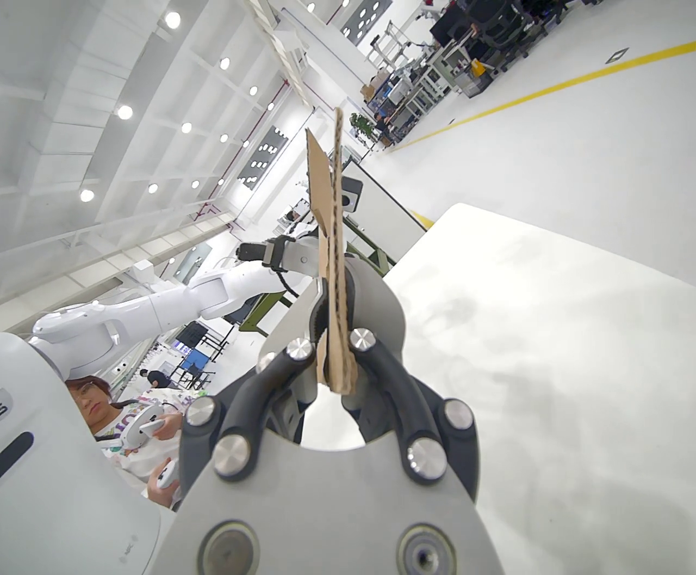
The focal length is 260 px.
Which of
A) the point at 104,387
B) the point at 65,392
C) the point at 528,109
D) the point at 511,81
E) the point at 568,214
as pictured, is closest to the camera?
the point at 65,392

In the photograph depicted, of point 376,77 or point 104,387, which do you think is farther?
point 376,77

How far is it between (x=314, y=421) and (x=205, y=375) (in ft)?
15.71

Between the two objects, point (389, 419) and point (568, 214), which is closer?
point (389, 419)

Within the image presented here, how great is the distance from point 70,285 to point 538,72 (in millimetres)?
6906

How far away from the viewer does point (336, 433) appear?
0.46 metres

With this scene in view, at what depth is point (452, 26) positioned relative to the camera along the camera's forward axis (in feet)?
9.57

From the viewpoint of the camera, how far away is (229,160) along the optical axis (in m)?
6.19

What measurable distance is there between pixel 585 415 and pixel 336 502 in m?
0.27

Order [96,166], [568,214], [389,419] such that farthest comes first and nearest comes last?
[96,166] → [568,214] → [389,419]

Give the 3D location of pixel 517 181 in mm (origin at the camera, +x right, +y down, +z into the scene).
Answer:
(1080, -556, 1501)

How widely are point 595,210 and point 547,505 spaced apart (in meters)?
1.28

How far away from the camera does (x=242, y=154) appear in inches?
242.42

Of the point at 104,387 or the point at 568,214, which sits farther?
the point at 568,214

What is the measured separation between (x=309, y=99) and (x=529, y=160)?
5.84 metres

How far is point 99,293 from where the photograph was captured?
4.62 meters

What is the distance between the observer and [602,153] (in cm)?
109.4

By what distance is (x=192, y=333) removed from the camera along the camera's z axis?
4535 mm

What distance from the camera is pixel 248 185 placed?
6.21m

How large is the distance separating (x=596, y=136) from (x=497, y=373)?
5.405 ft

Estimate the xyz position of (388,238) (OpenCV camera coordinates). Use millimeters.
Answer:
(332, -238, 1754)

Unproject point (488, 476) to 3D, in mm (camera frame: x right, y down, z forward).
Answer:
(143, 194, 230)

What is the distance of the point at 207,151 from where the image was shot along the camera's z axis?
18.190 feet
